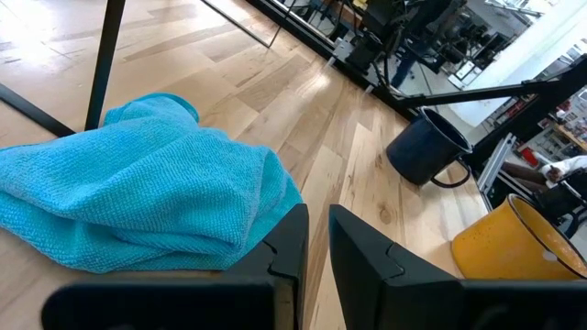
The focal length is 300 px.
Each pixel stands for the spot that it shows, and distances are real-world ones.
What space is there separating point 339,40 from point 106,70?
2.261ft

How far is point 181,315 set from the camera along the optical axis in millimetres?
36

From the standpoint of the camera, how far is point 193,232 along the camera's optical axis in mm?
175

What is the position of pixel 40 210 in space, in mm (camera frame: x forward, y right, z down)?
(165, -142, 24)

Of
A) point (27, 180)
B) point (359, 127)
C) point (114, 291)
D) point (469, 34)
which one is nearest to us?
point (114, 291)

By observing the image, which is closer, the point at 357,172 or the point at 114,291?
the point at 114,291

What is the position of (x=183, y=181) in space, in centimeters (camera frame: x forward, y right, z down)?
(17.2, -6.5, 0.8)

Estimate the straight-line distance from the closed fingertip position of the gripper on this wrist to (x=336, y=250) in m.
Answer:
0.02

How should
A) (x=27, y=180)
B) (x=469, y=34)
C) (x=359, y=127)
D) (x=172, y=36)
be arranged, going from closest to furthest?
(x=27, y=180) → (x=172, y=36) → (x=359, y=127) → (x=469, y=34)

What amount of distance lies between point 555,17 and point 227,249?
470.1 cm

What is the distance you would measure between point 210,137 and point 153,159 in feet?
0.15

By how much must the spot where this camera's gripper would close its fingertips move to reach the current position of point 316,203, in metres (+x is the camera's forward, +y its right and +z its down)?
(0.205, 0.013, 0.018)

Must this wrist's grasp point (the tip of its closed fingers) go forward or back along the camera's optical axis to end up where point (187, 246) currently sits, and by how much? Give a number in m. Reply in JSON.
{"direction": "forward", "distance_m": 0.067}

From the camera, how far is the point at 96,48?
29.3cm

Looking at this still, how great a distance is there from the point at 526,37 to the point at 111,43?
4.65 meters

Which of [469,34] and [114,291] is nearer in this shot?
[114,291]

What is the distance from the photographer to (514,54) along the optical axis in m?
3.60

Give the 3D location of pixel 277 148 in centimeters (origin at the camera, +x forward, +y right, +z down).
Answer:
(34.2, -2.1, -2.2)

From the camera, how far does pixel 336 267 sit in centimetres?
9.3

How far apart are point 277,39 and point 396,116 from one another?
12.45 inches

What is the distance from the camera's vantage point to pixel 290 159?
13.45 inches

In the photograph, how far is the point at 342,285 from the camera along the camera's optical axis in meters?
0.09

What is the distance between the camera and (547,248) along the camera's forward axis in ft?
0.99

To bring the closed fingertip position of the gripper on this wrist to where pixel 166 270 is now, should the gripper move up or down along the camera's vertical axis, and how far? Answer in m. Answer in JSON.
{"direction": "down", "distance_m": 0.047}

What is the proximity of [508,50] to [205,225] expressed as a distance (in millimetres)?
4606

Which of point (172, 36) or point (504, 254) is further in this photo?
point (172, 36)

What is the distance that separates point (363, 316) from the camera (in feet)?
0.23
